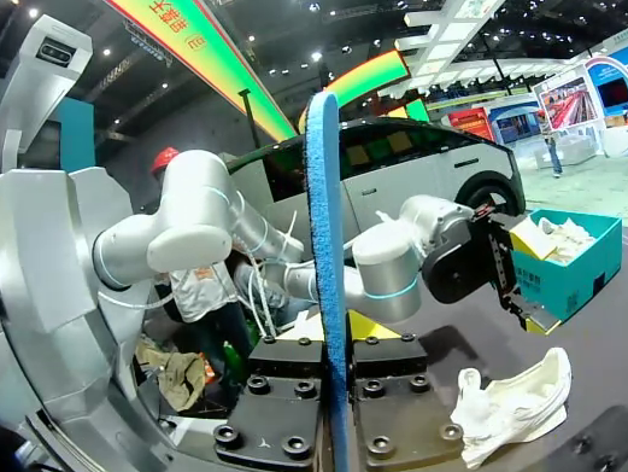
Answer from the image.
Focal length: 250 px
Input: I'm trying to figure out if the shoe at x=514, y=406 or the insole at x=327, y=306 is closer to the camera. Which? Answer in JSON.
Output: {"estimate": "insole"}
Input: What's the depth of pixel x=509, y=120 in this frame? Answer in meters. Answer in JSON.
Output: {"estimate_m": 4.866}
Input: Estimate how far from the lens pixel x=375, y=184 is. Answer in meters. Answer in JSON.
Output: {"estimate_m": 2.578}
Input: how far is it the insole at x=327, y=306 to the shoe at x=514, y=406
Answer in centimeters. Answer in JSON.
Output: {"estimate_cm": 33.7}
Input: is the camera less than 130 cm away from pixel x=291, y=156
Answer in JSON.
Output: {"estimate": false}
